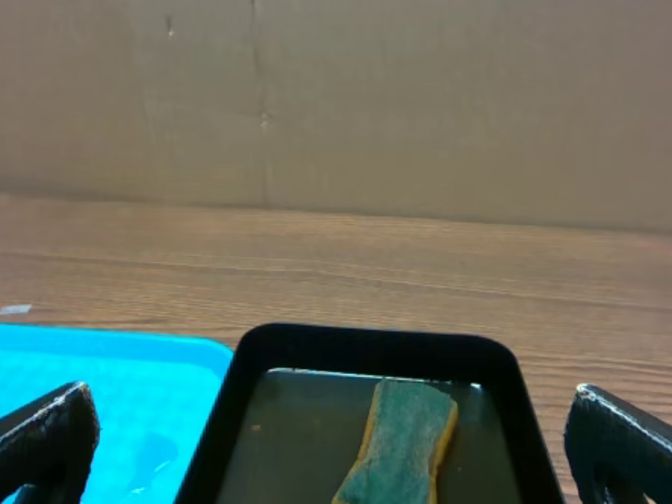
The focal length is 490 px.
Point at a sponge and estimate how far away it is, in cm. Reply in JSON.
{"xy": [395, 436], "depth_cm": 28.3}
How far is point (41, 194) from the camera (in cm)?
70.7
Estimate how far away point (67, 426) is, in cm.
8.5
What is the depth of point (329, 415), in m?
0.333
